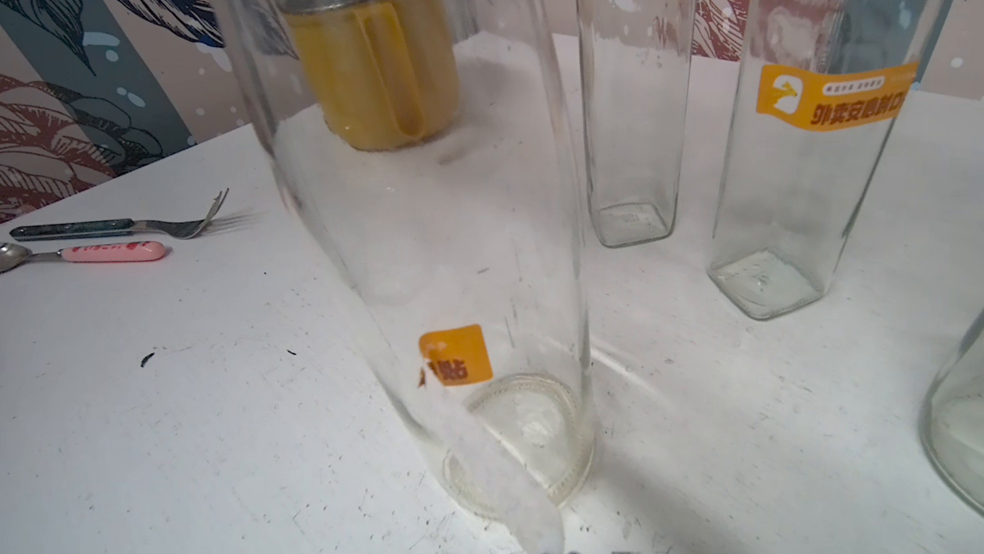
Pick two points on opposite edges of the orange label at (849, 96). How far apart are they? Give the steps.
Real size ≈ 5.8 cm
Endpoints: (757, 98), (905, 96)
Size in the image = √((905 - 757)² + (98 - 96)²) = 148 px
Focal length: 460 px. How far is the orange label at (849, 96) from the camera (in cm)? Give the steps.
Distance from the camera = focal length × real size / size in the image = 460 × 5.8 / 148 = 18.0 cm
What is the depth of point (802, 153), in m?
0.190
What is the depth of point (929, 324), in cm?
24.4
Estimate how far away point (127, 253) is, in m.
0.354
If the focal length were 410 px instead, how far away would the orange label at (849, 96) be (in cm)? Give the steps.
Distance from the camera = focal length × real size / size in the image = 410 × 5.8 / 148 = 16.1 cm
